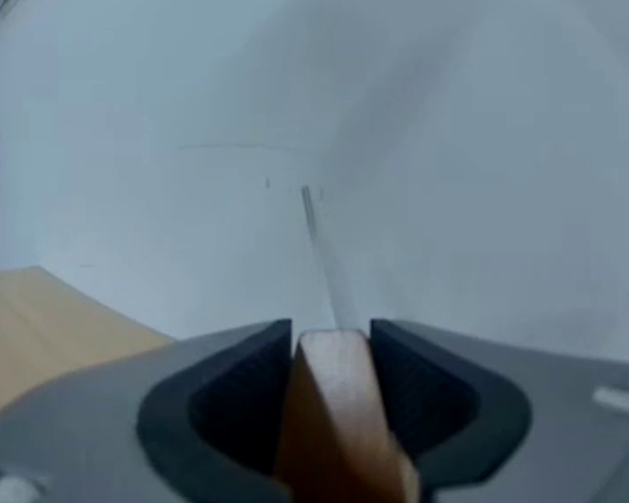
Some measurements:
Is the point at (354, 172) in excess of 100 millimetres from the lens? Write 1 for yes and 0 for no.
1
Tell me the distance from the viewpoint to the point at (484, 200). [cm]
Around 26.1 centimetres
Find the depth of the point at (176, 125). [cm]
Around 34.9 centimetres
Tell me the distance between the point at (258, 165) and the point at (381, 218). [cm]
Around 16.8 centimetres
